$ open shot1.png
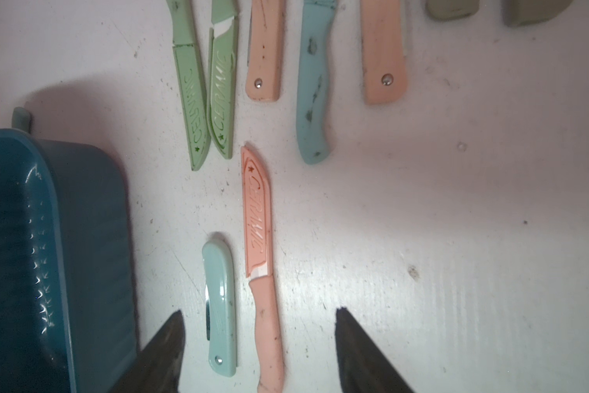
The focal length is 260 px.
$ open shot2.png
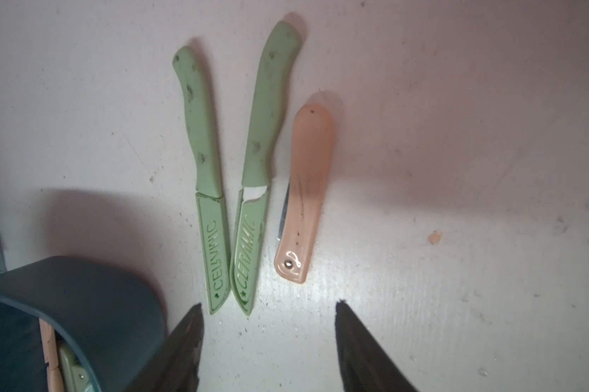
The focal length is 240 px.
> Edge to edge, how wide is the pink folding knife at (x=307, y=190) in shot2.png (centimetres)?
Around 2.2 cm.
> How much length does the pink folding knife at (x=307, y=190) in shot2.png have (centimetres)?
Around 10.3 cm.
